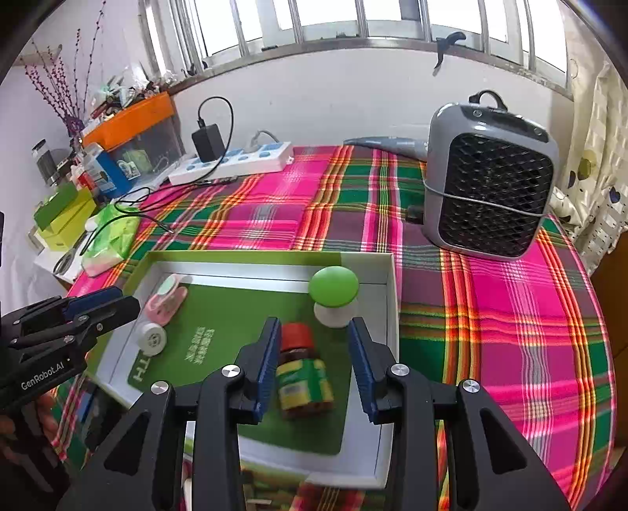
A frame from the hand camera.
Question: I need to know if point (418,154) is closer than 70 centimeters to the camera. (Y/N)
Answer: Y

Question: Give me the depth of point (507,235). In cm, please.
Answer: 15.3 centimeters or so.

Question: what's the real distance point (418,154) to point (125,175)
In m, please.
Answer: It's about 0.700 meters.

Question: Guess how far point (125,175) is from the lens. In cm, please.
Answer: Close to 48.4 centimeters.

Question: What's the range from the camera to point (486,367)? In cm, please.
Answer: Its depth is about 12.4 centimeters.

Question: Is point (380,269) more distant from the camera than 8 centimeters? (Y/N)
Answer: Y

